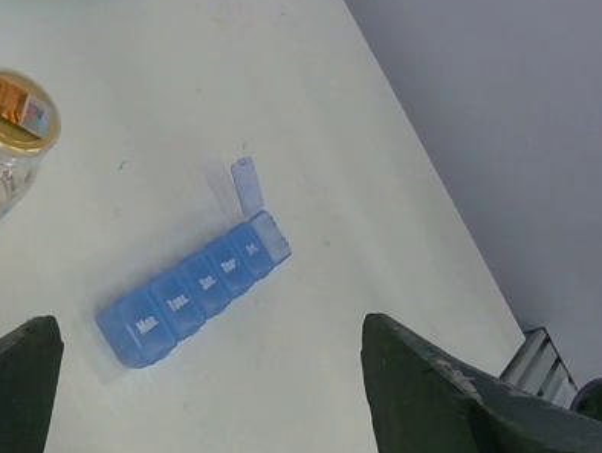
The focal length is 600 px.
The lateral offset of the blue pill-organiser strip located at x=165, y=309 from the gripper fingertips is 0.026 m left.
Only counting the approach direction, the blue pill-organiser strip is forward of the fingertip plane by 0.108 m.
